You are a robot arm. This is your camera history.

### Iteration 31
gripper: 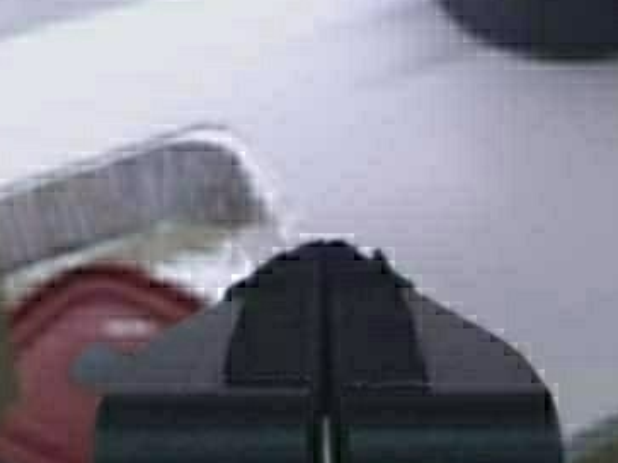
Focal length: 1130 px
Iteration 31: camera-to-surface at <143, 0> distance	1031 mm.

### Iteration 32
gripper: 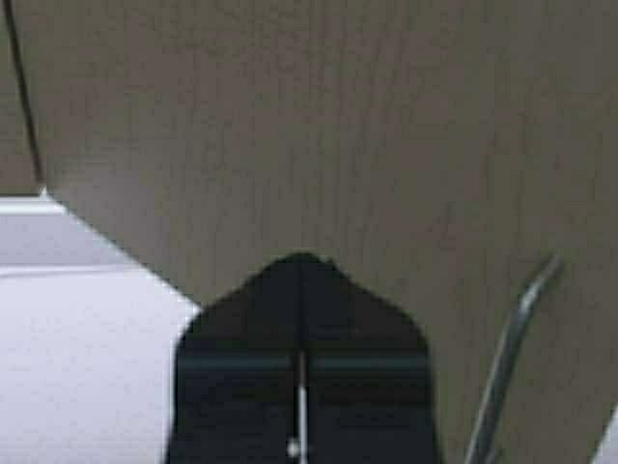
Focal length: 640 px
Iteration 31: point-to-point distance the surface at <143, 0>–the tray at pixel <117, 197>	299 mm.
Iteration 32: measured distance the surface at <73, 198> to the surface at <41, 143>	55 mm.
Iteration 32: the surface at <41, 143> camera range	535 mm.
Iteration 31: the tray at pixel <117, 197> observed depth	796 mm.
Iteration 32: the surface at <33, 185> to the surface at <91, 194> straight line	101 mm.
